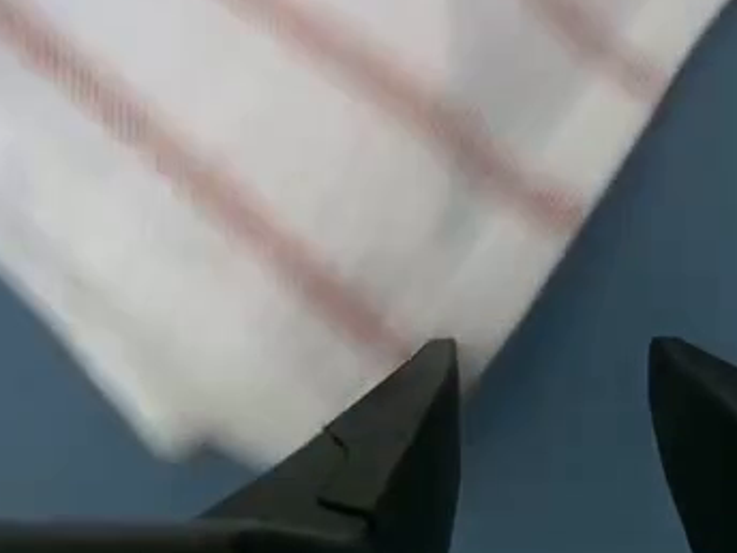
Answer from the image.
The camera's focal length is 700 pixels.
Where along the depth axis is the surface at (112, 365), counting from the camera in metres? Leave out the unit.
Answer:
0.139
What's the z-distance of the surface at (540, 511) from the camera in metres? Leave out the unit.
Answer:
0.130
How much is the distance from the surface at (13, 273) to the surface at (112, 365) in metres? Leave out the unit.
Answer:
0.026
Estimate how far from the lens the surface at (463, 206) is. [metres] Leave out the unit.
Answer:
0.130
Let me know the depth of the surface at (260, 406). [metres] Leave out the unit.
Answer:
0.135
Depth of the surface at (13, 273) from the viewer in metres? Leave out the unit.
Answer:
0.143
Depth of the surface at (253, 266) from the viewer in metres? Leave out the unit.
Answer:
0.135
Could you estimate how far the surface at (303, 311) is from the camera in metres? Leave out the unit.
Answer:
0.134
